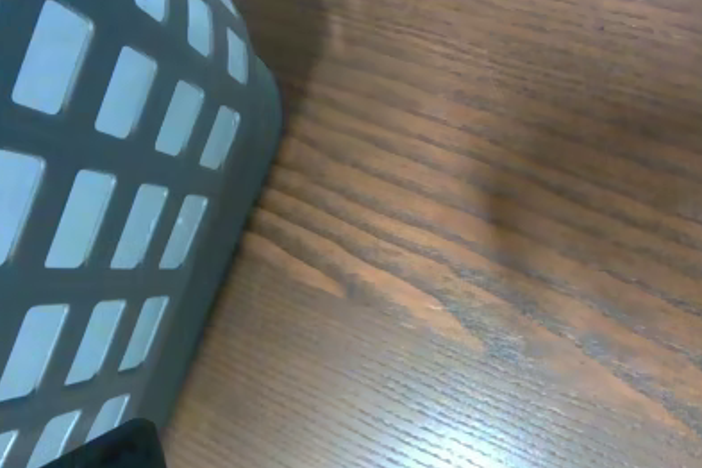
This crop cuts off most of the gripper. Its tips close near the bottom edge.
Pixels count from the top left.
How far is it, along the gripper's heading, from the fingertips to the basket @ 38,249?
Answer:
The forward offset of the basket @ 38,249 from the gripper's fingertips along the gripper's pointing direction is 4.4 centimeters.
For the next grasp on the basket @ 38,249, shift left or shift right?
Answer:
Relative to my fingers, the basket @ 38,249 is on my left.
